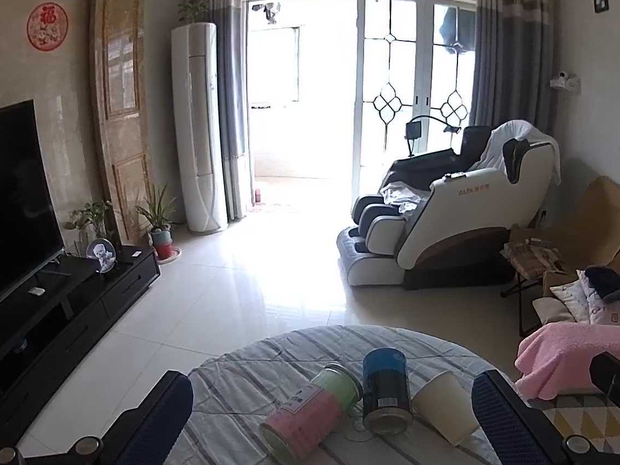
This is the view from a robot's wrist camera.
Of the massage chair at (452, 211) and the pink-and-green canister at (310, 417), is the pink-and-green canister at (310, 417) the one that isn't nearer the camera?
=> No
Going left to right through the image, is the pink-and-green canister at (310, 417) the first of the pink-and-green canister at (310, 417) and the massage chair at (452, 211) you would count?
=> Yes
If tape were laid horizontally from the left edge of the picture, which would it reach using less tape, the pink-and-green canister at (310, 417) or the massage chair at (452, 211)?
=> The pink-and-green canister
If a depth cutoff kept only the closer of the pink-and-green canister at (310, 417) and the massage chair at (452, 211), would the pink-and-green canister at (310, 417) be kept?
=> Yes
